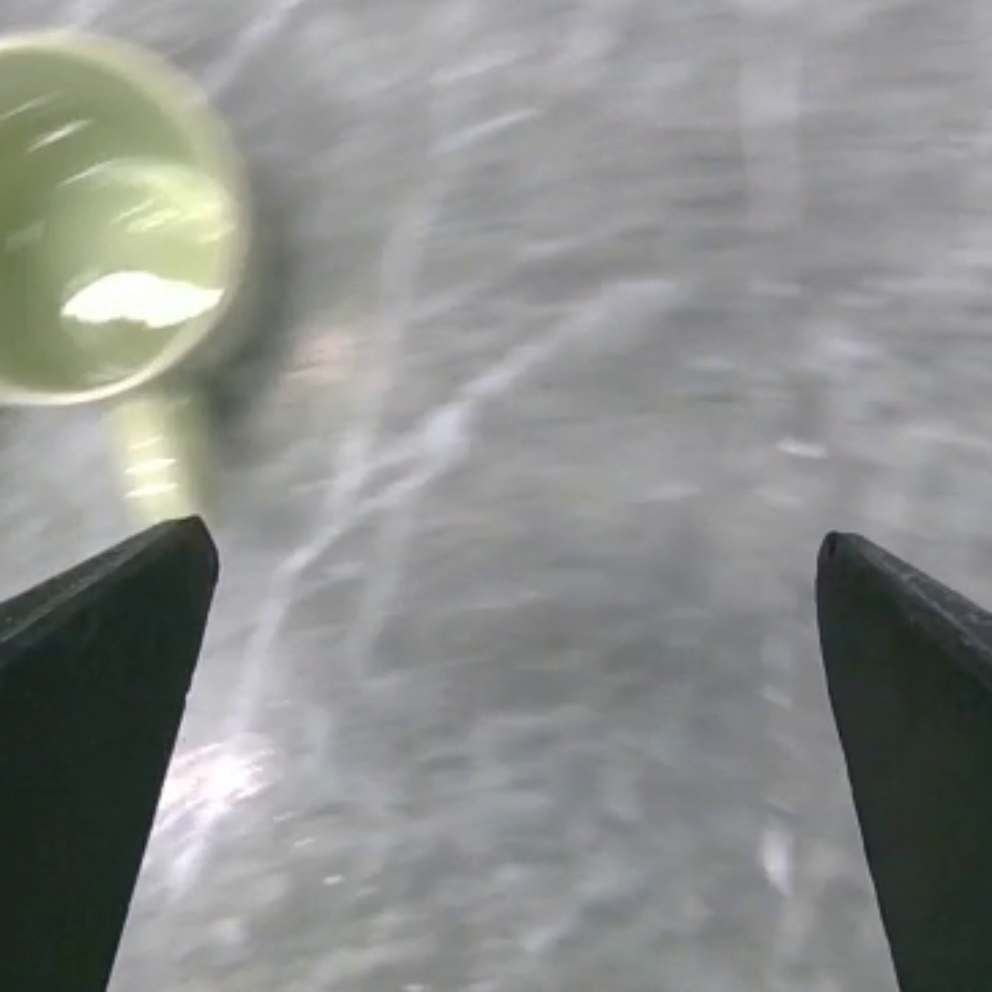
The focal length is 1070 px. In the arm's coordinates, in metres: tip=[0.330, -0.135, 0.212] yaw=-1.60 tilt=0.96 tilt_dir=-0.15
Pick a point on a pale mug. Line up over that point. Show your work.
Pale mug: pixel (47, 219)
Going straight down, the gripper lands at: (428, 515)
Gap right in the picture ≈ -0.120 m
Gap up in the picture ≈ 0.091 m
Picture right, in the arm's axes = (cos(yaw), sin(yaw)) = (cos(-1.60), sin(-1.60)) = (-0.029, -1.000)
Picture up, in the arm's axes = (-sin(yaw), cos(yaw)) = (1.000, -0.029)
Move = gap right × picture right + gap up × picture up = -0.120 × (-0.029, -1.000) + 0.091 × (1.000, -0.029) = (0.094, 0.117) m
Goal = tip + move = (0.330, -0.135) + (0.094, 0.117) = (0.424, -0.018) m
Distance to move = √(0.094² + 0.117²) = 0.150 m
Lined up to begin with (within 0.02 m)? 0.150 ≥ 0.02, so no
